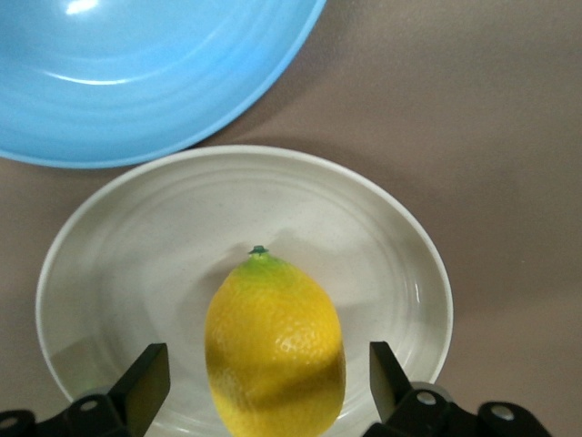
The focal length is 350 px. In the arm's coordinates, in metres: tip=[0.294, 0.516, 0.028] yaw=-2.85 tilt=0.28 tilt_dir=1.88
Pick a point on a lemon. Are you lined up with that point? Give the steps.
Lemon: at (274, 351)
Spot straight below the gripper: (270, 348)
Error right in the picture ≈ 0.003 m
Error up in the picture ≈ 0.025 m
Picture right, in the arm's axes = (cos(yaw), sin(yaw)) = (cos(-2.85), sin(-2.85)) = (-0.958, -0.287)
Picture up, in the arm's axes = (-sin(yaw), cos(yaw)) = (0.287, -0.958)
Move = error right × picture right + error up × picture up = 0.003 × (-0.958, -0.287) + 0.025 × (0.287, -0.958) = (0.004, -0.025) m
Target = tip + move = (0.294, 0.516) + (0.004, -0.025) = (0.298, 0.491) m
Distance to move = √(0.004² + (-0.025)²) = 0.025 m
Lined up (within 0.02 m)? 0.025 ≥ 0.02, so no
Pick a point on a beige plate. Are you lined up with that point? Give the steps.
Beige plate: at (118, 246)
Spot straight below the gripper: (270, 348)
Error right in the picture ≈ -0.068 m
Error up in the picture ≈ 0.047 m
Picture right, in the arm's axes = (cos(yaw), sin(yaw)) = (cos(-2.85), sin(-2.85)) = (-0.958, -0.287)
Picture up, in the arm's axes = (-sin(yaw), cos(yaw)) = (0.287, -0.958)
Move = error right × picture right + error up × picture up = -0.068 × (-0.958, -0.287) + 0.047 × (0.287, -0.958) = (0.079, -0.026) m
Target = tip + move = (0.294, 0.516) + (0.079, -0.026) = (0.373, 0.490) m
Distance to move = √(0.079² + (-0.026)²) = 0.083 m
Lined up (within 0.02 m)? 0.083 ≥ 0.02, so no
